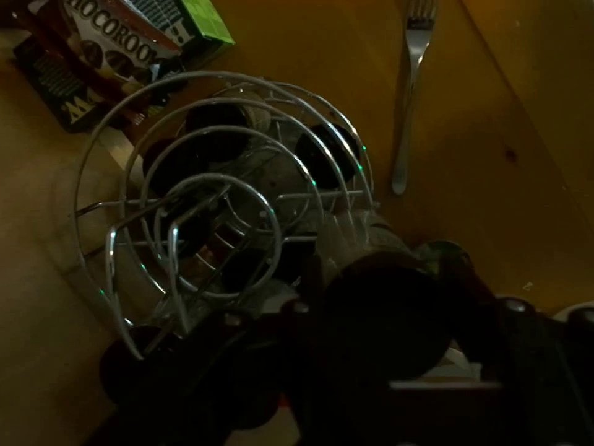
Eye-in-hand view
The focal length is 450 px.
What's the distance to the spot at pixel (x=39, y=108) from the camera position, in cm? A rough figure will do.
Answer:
35cm
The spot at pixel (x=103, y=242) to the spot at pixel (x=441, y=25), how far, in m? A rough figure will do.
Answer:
0.31m
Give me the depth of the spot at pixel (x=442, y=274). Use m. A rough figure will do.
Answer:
0.16m
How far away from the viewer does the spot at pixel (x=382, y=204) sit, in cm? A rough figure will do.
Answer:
42cm
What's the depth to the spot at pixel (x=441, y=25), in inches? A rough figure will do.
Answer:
15in
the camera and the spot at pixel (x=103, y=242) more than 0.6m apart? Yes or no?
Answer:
no
